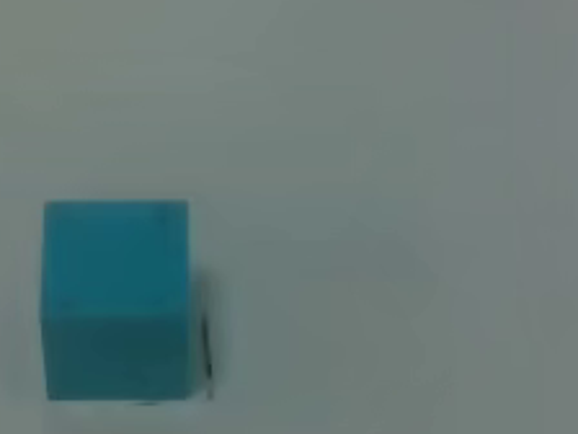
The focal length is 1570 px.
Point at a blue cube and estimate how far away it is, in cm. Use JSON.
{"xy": [117, 298], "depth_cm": 41.7}
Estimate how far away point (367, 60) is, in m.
0.533
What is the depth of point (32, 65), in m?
0.528
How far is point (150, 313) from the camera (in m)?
0.415
